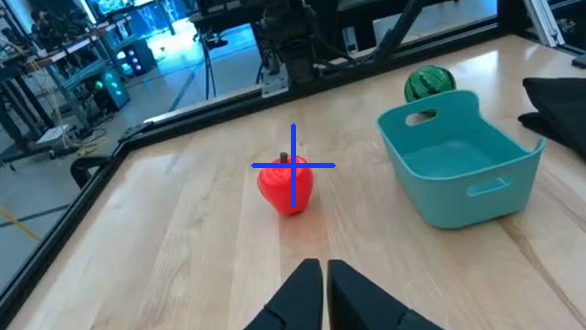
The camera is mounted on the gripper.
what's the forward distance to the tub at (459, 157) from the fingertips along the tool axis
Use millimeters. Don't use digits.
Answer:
Two hundred ninety-five millimetres
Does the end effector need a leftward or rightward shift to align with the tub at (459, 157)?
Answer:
Right
